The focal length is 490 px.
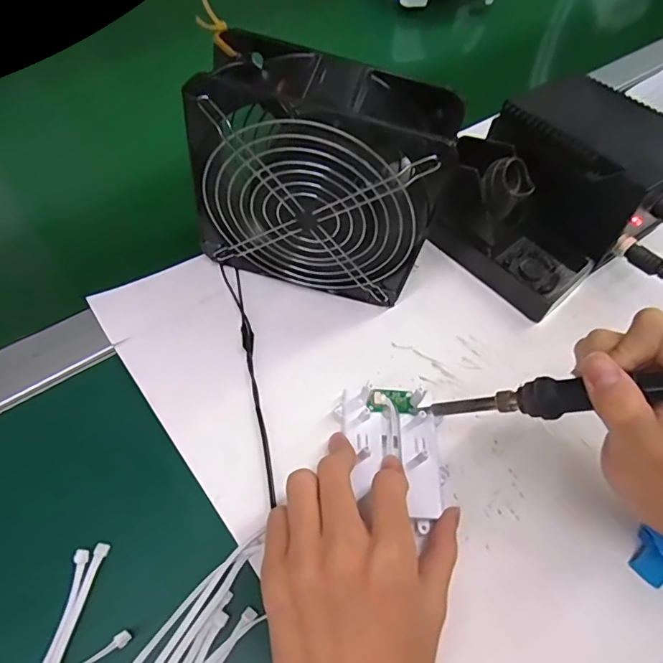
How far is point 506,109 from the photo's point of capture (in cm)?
40.9

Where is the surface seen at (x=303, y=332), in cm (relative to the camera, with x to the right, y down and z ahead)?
(-2.1, 0.1, 35.7)

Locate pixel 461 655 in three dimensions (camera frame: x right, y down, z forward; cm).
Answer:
(6.9, 17.3, 26.3)

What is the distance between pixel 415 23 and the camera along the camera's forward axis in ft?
2.141

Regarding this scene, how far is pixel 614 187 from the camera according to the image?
0.364 m

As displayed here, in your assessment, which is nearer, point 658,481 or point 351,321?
point 658,481

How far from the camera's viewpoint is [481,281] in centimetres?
39.9

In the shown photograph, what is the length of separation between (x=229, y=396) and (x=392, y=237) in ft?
0.475

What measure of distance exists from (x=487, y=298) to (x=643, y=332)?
0.511ft

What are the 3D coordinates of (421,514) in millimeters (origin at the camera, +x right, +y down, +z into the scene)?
(53, 108, 291)

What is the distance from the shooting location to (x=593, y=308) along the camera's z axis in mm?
393

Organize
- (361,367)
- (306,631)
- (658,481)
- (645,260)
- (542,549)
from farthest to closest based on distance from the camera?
(645,260) > (361,367) > (542,549) > (658,481) > (306,631)

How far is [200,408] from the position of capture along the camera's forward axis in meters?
0.314

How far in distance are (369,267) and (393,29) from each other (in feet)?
1.603

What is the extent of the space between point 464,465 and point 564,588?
8.6 centimetres

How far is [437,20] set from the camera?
66.1 centimetres

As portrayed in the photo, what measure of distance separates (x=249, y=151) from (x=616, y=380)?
22.4 centimetres

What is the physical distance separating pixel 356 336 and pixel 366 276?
1.80 inches

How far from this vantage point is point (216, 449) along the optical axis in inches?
11.88

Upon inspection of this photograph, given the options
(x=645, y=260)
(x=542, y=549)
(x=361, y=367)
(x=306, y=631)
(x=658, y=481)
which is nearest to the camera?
(x=306, y=631)

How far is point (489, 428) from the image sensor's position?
0.331m

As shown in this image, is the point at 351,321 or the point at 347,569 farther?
the point at 351,321

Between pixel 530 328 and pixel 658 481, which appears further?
pixel 530 328
